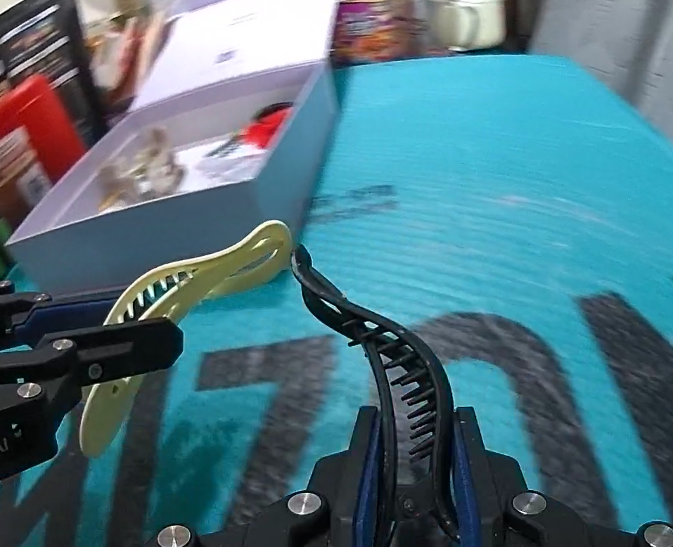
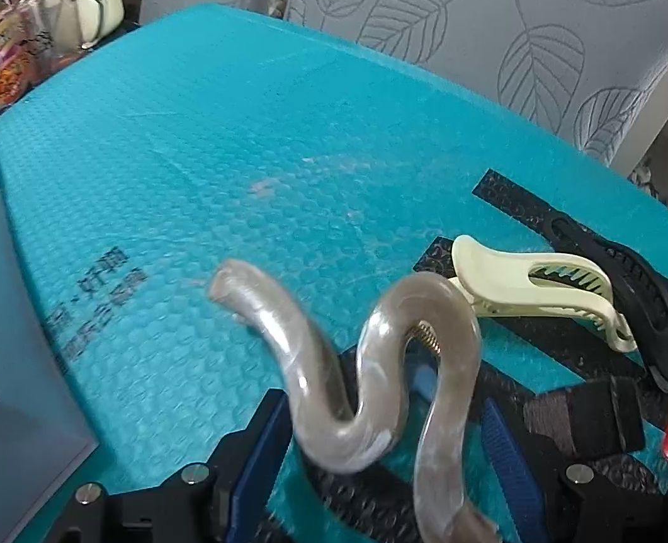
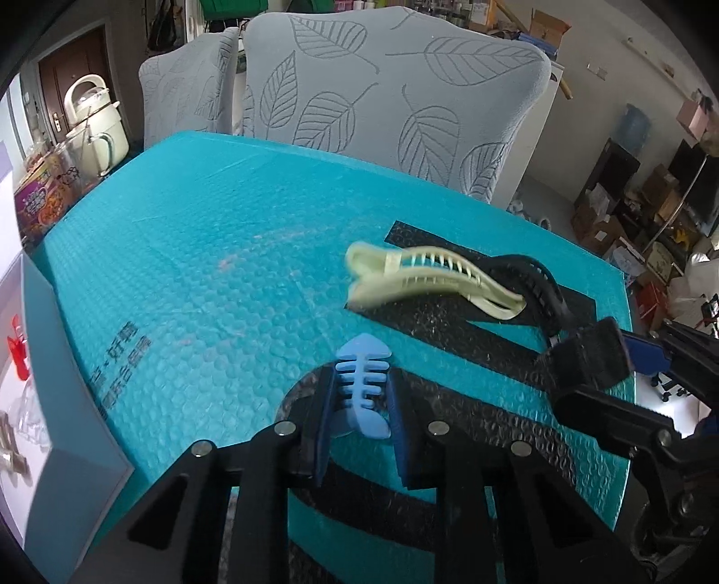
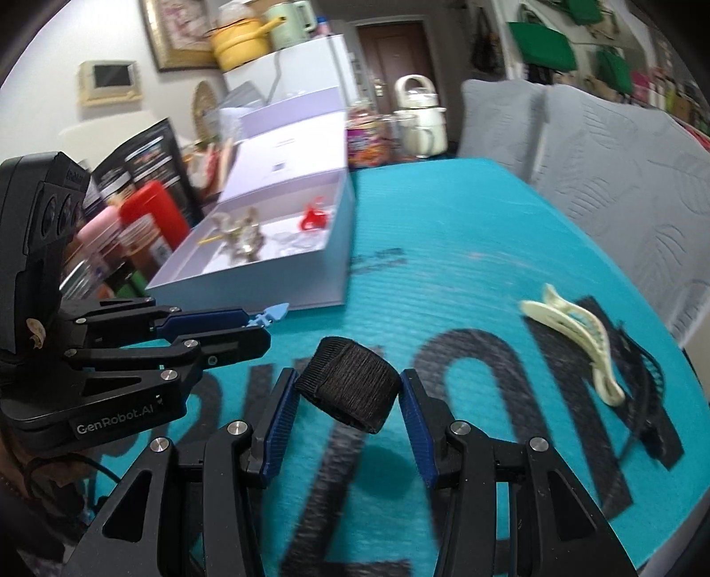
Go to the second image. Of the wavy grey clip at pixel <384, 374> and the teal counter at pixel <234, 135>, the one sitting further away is the teal counter.
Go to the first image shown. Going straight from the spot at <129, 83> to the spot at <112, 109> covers 0.046m.
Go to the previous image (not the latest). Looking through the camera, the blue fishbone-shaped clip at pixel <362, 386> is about 0.118m away.
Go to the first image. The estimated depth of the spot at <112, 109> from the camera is 0.500m.
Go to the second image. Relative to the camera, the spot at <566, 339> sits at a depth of 0.146m.
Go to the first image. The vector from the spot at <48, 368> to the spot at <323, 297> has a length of 0.085m.
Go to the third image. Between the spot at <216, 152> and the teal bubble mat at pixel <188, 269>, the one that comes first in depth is the teal bubble mat at pixel <188, 269>.
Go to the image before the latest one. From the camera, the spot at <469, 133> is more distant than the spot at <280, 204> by 0.072m.
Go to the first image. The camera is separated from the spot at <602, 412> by 0.137m.
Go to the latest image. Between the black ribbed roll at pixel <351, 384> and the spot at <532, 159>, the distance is 0.719m.
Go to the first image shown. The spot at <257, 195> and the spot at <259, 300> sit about 0.055m from each other.
